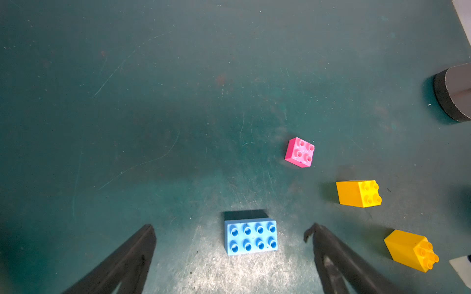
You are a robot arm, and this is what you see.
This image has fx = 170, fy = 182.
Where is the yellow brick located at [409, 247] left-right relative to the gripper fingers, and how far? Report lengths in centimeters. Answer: About 24.4 centimeters right, I think.
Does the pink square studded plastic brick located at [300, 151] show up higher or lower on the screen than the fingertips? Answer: The pink square studded plastic brick located at [300, 151] is higher in the camera image.
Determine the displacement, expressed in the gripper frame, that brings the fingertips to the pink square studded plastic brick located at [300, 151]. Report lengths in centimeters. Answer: The gripper should go 9.2 centimeters right, 2.5 centimeters down and 13.7 centimeters forward.
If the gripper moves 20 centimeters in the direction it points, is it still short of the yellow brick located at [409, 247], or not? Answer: no
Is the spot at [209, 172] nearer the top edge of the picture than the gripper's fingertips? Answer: Yes.
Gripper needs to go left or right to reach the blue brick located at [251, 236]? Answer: Should be right.
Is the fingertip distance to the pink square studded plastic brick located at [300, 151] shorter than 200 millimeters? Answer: yes
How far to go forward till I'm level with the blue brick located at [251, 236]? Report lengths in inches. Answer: Roughly 2.6 inches.
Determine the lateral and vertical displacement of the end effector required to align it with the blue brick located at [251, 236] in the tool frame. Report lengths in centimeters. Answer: The alignment correction needed for the blue brick located at [251, 236] in the gripper's own frame is 2.1 centimeters right and 9.2 centimeters down.
